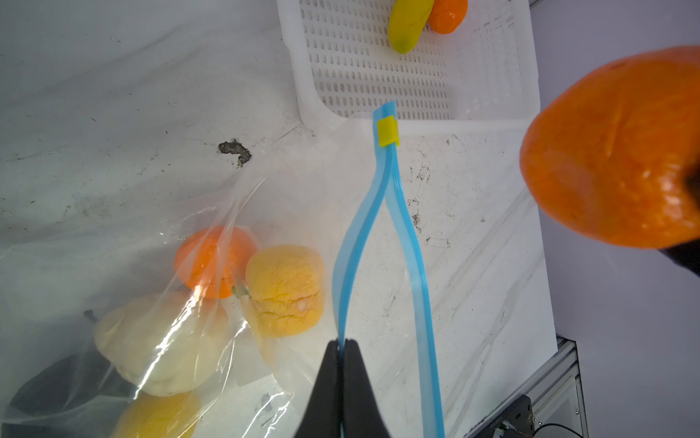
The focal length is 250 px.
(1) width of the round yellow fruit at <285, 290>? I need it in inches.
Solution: 2.0 in
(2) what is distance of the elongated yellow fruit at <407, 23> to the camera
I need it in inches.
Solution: 12.3 in
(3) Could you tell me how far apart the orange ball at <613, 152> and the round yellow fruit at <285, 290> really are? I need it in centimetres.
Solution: 16.0 cm
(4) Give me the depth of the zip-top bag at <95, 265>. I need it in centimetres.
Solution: 20.1 cm
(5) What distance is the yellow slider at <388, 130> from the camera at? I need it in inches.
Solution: 5.0 in
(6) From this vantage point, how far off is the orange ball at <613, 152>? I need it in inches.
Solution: 2.8 in
